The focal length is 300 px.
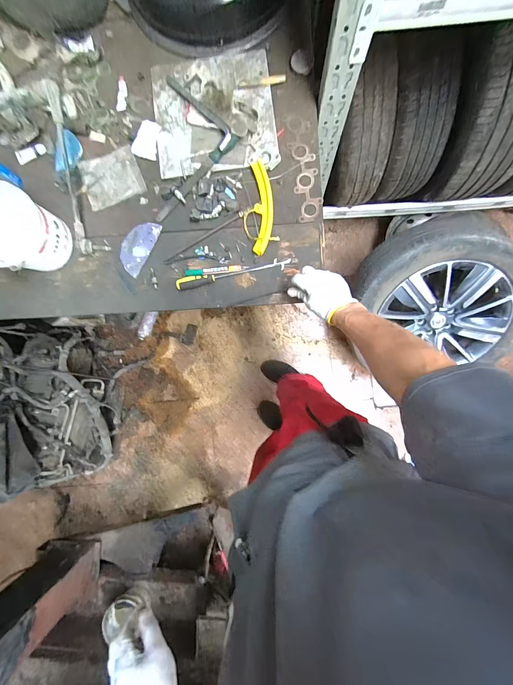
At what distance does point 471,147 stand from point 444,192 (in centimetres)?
16.7

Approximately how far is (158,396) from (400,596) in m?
1.348

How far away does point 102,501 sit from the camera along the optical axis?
54.18 inches

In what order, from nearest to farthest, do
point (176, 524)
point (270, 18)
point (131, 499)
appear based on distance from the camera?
1. point (270, 18)
2. point (176, 524)
3. point (131, 499)

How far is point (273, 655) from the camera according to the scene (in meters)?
0.236

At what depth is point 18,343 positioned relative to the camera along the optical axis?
120.5cm

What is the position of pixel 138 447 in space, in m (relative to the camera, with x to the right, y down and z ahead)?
(-0.560, 0.497, 1.415)

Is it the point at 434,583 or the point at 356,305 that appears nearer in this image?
the point at 434,583

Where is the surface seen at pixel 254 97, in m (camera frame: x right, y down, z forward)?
(-0.005, -0.593, 0.720)

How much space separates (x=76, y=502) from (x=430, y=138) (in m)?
2.015

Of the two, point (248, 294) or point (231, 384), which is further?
point (231, 384)

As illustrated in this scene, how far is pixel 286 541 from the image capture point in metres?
0.333

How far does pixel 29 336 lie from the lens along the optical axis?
127.4 cm

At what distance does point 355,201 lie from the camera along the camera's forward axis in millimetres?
1143

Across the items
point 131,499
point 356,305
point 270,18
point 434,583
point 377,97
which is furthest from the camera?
point 131,499

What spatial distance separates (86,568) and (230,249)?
1.123m

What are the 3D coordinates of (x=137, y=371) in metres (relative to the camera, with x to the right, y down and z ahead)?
(-0.573, 0.140, 1.430)

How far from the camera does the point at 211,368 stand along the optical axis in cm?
144.1

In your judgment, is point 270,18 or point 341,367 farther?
point 341,367

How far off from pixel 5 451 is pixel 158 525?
1.847ft

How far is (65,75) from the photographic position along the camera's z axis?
0.738 m

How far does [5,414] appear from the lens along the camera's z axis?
94.2cm

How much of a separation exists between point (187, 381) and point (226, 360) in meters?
0.212
